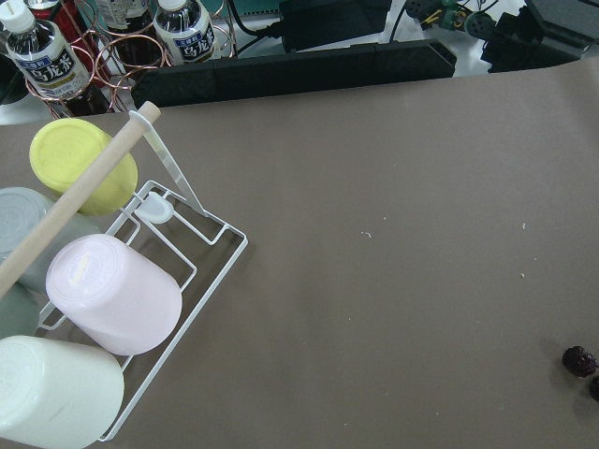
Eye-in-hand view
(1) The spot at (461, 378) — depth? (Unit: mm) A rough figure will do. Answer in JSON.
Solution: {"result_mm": 405}
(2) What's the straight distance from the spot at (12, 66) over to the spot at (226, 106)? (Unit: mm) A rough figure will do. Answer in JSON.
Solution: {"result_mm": 330}
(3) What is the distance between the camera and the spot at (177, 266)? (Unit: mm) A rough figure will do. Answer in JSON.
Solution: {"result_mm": 450}
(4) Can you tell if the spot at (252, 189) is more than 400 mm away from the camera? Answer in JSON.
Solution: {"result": true}
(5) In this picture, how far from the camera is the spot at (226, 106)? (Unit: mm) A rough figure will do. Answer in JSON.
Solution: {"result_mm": 525}
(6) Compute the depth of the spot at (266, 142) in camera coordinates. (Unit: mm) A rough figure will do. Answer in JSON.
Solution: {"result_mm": 504}
